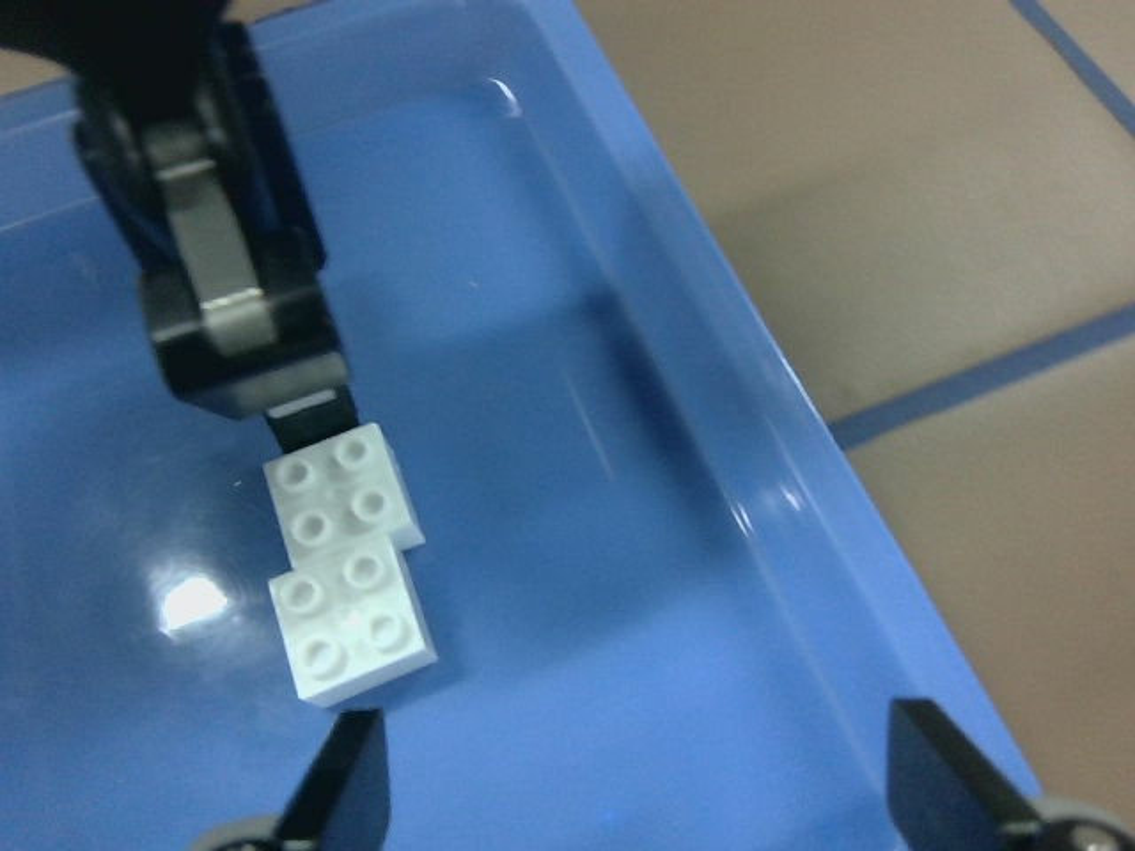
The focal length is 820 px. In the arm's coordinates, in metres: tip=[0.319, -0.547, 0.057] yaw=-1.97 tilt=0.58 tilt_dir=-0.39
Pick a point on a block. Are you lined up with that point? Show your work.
Block: pixel (348, 612)
Going straight down, the gripper lands at: (622, 750)
Gap right in the picture: about -0.067 m
Gap up in the picture: about 0.031 m
Picture right, in the arm's axes = (cos(yaw), sin(yaw)) = (cos(-1.97), sin(-1.97)) = (-0.389, -0.921)
Picture up, in the arm's axes = (-sin(yaw), cos(yaw)) = (0.921, -0.389)
Move = gap right * picture right + gap up * picture up = -0.067 * (-0.389, -0.921) + 0.031 * (0.921, -0.389) = (0.055, 0.050) m
New position = tip + move = (0.319, -0.547) + (0.055, 0.050) = (0.374, -0.497) m
Length of the move = sqrt(0.055^2 + 0.050^2) = 0.074 m
Lined up (within 0.02 m)? 0.074 >= 0.02, so no
